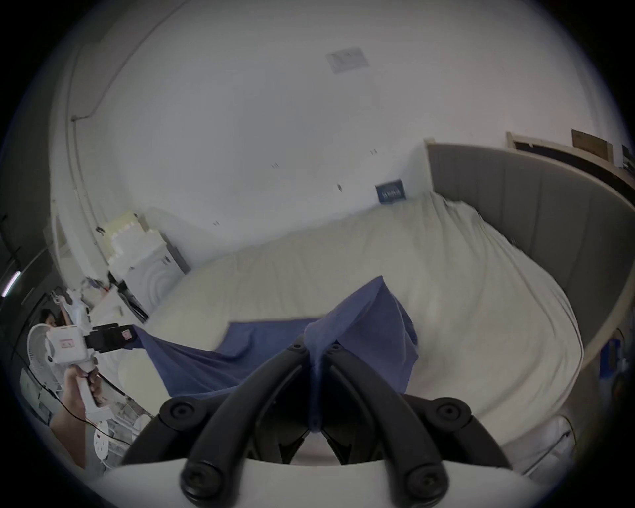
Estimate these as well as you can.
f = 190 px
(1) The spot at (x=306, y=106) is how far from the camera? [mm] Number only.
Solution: 896
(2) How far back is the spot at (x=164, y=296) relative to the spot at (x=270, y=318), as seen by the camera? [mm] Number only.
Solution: 627
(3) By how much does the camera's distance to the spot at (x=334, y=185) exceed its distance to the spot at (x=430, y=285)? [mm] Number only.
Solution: 698
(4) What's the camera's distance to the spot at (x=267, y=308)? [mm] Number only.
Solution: 625
